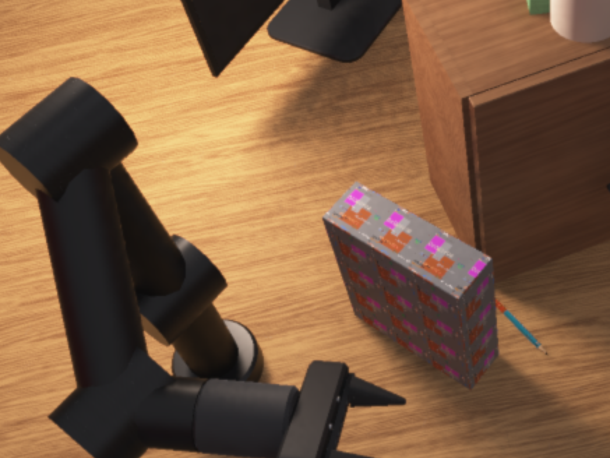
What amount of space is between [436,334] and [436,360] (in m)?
0.072

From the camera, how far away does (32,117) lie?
73.3 centimetres

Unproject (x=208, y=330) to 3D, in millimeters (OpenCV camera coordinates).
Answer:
(-100, 107, 949)

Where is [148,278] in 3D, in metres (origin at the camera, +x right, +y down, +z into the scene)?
(-0.145, 0.047, 0.856)

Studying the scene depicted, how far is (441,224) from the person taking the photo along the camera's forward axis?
111.6 cm

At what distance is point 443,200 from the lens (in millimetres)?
1110

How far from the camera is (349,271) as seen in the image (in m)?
0.965

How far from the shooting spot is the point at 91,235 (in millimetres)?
732

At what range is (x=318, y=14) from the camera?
4.510 feet

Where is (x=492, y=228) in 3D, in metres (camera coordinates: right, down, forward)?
(0.204, -0.001, 0.955)

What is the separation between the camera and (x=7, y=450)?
1.064 meters

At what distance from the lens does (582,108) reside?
0.840 metres

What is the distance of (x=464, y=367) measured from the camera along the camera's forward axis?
938 mm
